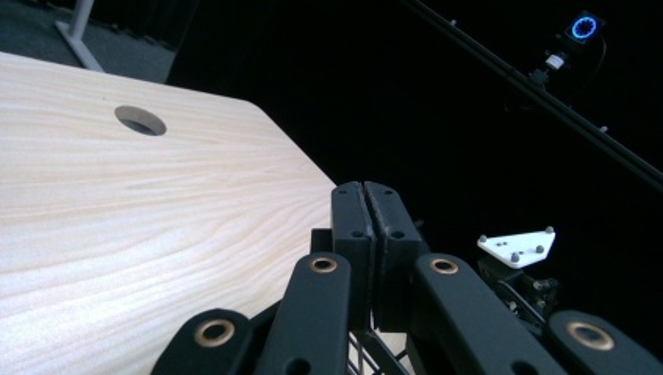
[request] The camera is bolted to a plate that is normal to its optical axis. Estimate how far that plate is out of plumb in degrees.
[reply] About 23 deg.
